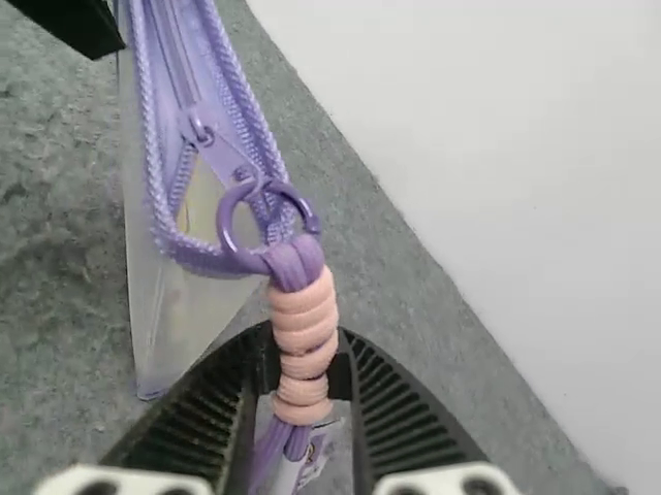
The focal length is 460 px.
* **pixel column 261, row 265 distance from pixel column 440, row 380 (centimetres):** 40.5
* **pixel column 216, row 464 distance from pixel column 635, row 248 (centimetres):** 51.5
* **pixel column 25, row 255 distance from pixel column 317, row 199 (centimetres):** 26.4
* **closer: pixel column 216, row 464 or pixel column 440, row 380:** pixel column 216, row 464
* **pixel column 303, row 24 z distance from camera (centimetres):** 53.5
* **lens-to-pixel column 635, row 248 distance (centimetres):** 47.8
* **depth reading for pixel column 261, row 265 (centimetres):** 10.4
